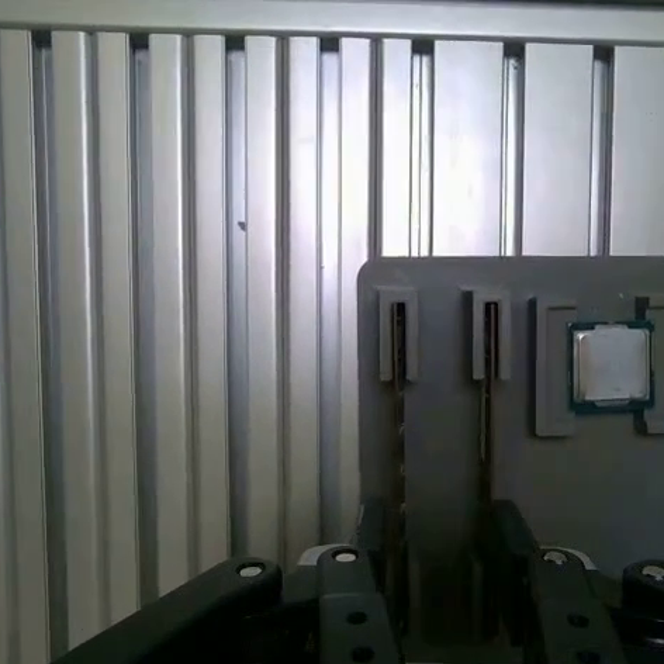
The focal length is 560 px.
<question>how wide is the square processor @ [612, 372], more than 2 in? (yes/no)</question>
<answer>No.</answer>
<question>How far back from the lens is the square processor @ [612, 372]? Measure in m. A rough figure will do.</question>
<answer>About 0.23 m.</answer>
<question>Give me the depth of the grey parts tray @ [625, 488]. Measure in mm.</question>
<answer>About 242 mm.</answer>
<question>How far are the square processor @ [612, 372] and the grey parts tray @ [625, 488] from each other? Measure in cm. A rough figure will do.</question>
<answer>About 6 cm.</answer>
